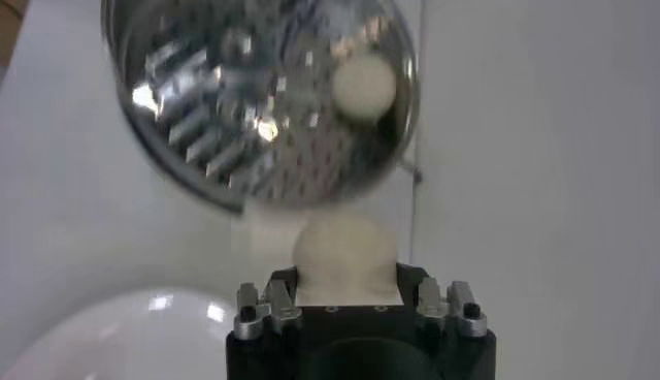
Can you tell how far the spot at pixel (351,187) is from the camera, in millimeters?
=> Roughly 327 millimeters.
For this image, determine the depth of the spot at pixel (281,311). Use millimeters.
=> Roughly 156 millimeters.
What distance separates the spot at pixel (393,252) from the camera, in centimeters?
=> I'd say 23 centimeters.
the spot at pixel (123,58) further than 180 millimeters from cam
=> yes
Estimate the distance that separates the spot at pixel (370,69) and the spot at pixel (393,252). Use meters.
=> Just about 0.23 meters.
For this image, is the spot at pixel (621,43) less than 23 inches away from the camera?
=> yes
